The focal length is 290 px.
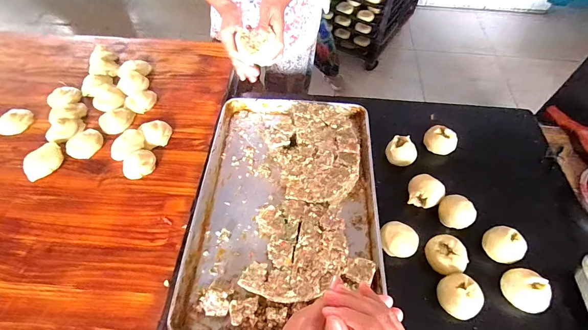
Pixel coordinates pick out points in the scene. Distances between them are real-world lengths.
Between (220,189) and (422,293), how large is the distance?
0.51 m

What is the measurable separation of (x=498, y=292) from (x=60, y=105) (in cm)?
116.5

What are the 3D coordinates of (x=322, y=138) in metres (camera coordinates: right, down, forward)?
(0.073, -0.068, 0.757)

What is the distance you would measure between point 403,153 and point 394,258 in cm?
26.8

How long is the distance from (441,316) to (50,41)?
1.43 meters

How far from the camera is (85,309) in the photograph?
1.813 ft

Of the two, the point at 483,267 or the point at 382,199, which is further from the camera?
the point at 382,199

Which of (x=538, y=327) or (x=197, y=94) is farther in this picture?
(x=197, y=94)

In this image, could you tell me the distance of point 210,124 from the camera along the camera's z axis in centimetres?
81.6

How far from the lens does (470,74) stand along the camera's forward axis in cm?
214.1

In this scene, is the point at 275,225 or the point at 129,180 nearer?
the point at 275,225

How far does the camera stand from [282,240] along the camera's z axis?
603 mm

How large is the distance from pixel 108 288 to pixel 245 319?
0.28 m

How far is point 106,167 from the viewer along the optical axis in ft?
2.37

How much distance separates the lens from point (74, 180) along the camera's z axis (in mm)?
694

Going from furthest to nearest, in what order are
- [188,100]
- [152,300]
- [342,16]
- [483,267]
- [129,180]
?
[342,16], [188,100], [129,180], [483,267], [152,300]

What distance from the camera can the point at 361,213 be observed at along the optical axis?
2.293 ft

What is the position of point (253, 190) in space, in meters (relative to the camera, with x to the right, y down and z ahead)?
(-0.102, 0.063, 0.738)

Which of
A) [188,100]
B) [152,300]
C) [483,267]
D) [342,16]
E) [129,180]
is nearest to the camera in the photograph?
[152,300]

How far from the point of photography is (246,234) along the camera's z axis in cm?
67.3

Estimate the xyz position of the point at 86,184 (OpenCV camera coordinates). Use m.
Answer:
(-0.486, 0.046, 0.690)

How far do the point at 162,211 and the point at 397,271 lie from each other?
1.753 feet

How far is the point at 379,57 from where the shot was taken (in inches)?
80.26
